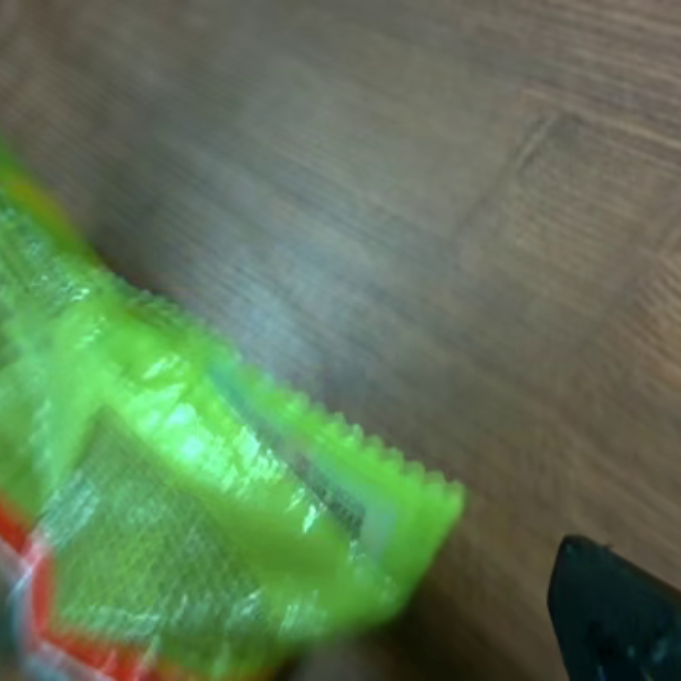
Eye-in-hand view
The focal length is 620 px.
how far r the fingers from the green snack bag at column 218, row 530 About 1.7 centimetres.
